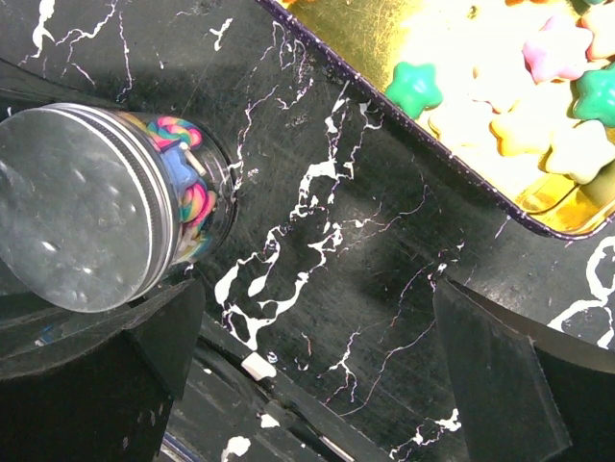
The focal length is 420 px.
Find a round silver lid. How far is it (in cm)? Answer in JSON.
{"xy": [63, 196], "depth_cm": 15.9}
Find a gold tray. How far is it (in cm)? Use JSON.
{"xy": [381, 33], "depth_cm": 17.7}
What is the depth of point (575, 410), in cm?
6.7
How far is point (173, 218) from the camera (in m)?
0.165
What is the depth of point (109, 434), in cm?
8.4
